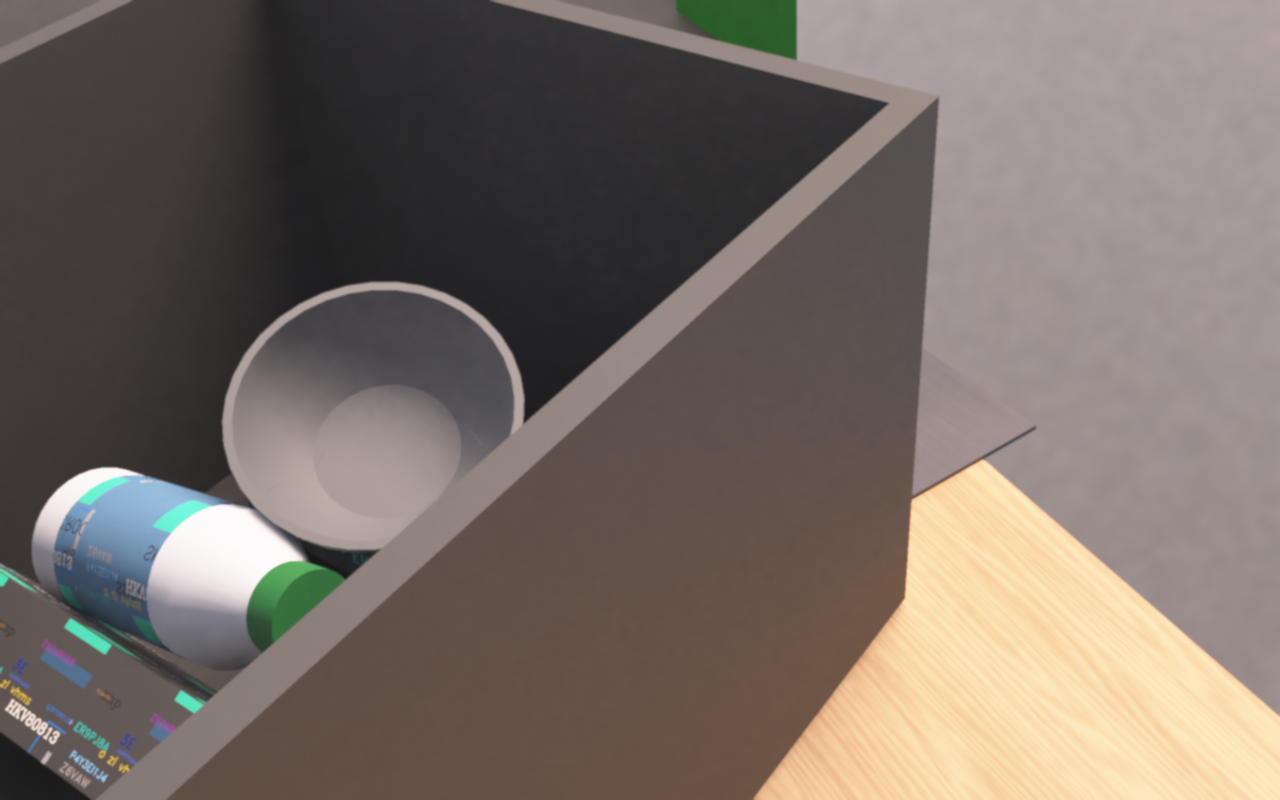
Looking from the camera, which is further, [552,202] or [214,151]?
[214,151]

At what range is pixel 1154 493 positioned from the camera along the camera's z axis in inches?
40.74

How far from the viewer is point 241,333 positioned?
63.4 centimetres

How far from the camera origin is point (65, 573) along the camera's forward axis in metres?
0.482

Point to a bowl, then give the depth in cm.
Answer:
[367,411], 50.6 cm

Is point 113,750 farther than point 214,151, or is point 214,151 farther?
point 214,151

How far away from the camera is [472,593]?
1.039 ft

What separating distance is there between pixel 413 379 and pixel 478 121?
0.356 ft

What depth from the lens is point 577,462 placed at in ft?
1.098

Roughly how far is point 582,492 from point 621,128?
20.4 cm

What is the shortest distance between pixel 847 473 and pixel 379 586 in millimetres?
220

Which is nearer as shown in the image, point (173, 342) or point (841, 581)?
point (841, 581)

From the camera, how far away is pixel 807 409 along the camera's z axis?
433mm

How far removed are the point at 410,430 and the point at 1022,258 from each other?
686 mm

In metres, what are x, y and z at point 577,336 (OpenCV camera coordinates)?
(-0.025, -0.026, 0.589)

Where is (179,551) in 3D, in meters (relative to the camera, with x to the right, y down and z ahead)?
(-0.141, 0.046, 0.445)

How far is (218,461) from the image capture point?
2.126 ft

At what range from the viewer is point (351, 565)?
1.925 ft
